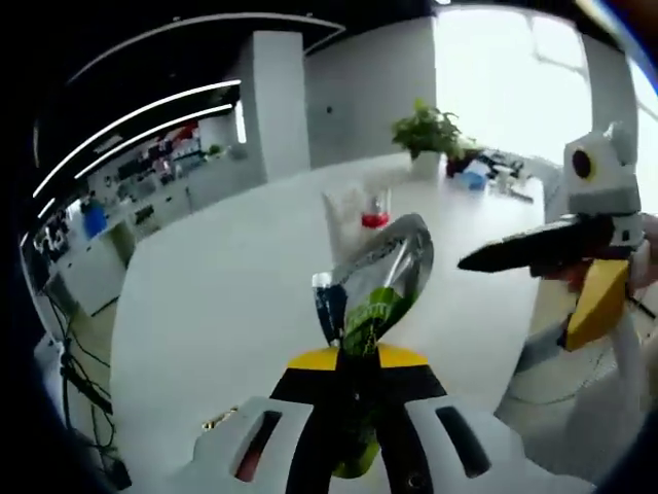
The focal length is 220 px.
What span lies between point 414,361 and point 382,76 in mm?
2962

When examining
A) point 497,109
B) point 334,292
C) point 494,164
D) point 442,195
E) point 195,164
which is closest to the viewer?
point 334,292

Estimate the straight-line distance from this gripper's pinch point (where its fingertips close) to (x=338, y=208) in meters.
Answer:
0.158

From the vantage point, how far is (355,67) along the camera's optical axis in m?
2.125

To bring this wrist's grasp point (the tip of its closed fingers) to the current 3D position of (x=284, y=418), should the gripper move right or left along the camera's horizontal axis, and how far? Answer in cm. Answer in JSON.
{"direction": "left", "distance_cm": 1.8}

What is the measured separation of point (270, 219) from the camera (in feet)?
2.087

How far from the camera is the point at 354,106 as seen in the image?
2.478 metres

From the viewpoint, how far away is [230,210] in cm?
75.7

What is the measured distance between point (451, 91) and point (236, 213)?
235.5 centimetres

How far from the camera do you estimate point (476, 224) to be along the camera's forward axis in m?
0.533

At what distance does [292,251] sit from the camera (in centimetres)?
47.4

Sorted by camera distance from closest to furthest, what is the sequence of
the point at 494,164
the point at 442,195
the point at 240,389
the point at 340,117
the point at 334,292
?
the point at 334,292 < the point at 240,389 < the point at 442,195 < the point at 494,164 < the point at 340,117

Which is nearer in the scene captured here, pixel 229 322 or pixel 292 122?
pixel 229 322

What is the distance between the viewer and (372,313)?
10.6 cm

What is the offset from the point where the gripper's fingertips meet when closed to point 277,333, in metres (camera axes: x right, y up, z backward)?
(-0.105, -0.068, -0.168)

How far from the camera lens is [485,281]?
350 millimetres

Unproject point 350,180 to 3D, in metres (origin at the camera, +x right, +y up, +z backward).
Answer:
(-0.001, 0.323, -0.936)

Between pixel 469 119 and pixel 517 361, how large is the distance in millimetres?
2369

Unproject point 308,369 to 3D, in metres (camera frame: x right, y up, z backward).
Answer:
(-0.018, -0.051, -0.084)

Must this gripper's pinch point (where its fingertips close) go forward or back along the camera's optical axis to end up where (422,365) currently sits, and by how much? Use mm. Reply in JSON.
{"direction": "back", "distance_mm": 44}

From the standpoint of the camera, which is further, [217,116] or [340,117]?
[217,116]

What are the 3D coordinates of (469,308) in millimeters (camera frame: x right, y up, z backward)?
(191, -88, -306)

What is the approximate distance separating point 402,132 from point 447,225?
2.004 ft

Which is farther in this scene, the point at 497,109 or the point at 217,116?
the point at 217,116

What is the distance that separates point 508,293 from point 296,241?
0.470 m

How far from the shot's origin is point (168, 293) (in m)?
0.364

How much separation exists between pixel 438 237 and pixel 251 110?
270.4 centimetres
